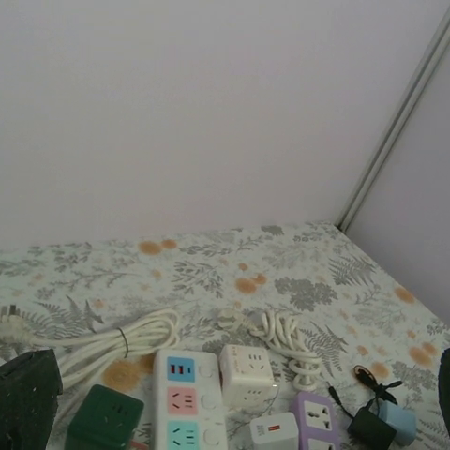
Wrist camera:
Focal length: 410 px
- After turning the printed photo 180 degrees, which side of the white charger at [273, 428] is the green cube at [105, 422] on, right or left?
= right
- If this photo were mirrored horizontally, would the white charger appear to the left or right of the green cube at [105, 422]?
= left
